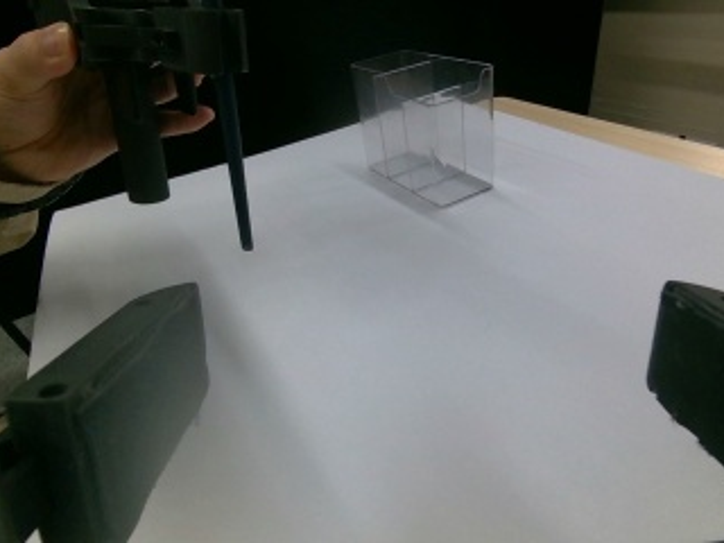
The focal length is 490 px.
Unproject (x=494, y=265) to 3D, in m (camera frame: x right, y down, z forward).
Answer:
(0.088, -0.004, 0.323)

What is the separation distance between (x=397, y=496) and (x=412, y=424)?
0.04 metres

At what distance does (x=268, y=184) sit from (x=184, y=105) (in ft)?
0.79

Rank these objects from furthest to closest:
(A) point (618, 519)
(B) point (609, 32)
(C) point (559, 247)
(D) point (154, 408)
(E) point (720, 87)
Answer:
(B) point (609, 32) > (E) point (720, 87) > (C) point (559, 247) > (A) point (618, 519) > (D) point (154, 408)

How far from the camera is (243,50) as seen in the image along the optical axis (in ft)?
0.64

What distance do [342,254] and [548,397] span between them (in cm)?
18.8

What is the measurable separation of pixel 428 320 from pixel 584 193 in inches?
7.39

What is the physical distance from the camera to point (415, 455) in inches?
8.47

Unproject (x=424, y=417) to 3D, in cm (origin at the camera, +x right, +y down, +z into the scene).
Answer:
(3.0, 6.9, 23.2)

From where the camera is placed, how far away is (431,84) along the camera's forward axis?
1.401 ft

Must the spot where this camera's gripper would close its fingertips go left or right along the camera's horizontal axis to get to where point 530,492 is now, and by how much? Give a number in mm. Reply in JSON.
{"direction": "right", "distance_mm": 53}

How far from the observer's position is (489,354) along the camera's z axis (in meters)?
0.26

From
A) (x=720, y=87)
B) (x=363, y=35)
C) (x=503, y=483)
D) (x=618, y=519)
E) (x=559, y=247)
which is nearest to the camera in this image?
(x=618, y=519)

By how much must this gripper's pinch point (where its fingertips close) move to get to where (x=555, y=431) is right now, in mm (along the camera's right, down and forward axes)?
(72, 64, 101)

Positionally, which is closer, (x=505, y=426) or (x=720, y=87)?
(x=505, y=426)

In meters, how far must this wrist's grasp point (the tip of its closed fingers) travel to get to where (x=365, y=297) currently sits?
0.21

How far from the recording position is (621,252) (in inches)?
12.28

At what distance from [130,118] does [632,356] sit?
0.953 ft

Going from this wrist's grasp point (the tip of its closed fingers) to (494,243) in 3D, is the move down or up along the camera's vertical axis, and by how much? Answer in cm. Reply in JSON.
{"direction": "up", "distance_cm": 2.6}

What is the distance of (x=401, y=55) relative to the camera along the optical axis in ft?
1.47

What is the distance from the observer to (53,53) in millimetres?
226

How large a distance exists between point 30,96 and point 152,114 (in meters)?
0.06

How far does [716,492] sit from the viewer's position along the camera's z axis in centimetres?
17.8

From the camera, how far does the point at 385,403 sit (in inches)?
9.57

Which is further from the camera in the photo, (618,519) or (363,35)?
(363,35)

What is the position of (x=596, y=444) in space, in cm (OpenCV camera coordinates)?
(10.0, 7.4, 20.4)
